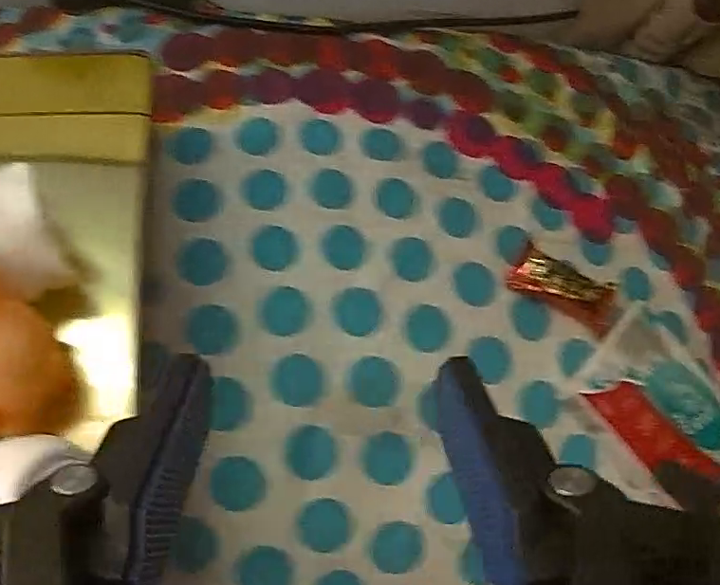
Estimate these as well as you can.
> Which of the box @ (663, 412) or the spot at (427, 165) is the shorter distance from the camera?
the box @ (663, 412)
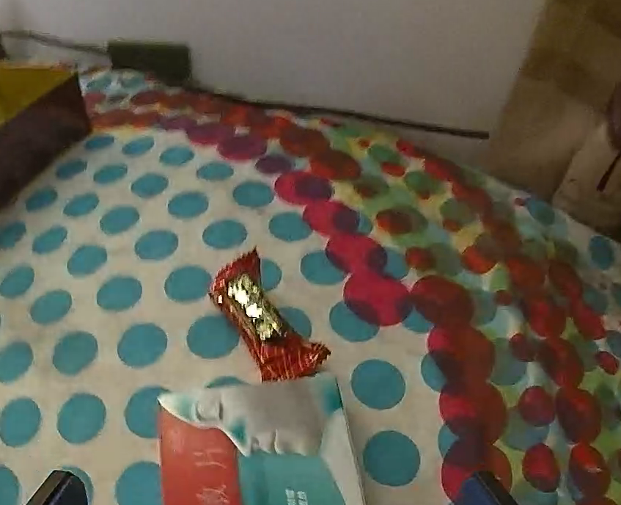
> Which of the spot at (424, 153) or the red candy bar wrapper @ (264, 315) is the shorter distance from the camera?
the red candy bar wrapper @ (264, 315)
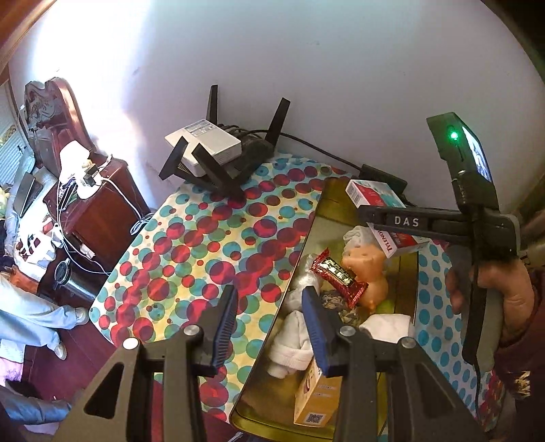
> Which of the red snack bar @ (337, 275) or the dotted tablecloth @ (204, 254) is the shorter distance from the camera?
the red snack bar
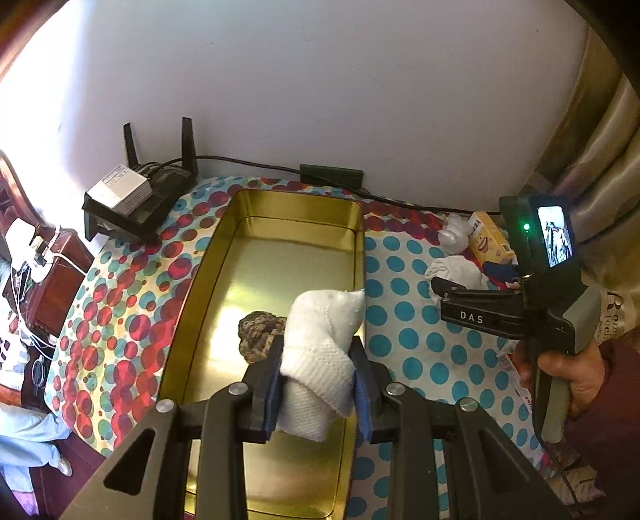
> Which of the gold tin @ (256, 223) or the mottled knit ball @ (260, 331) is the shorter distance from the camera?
the mottled knit ball
